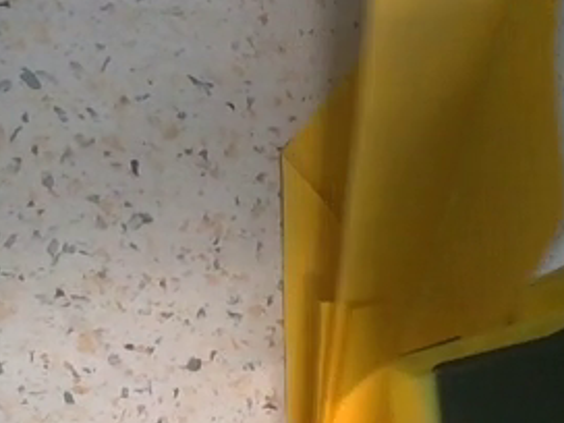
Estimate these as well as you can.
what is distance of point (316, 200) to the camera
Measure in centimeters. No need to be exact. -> 21 cm
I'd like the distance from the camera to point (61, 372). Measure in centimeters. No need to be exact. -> 17 cm
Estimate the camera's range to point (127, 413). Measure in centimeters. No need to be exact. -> 18 cm
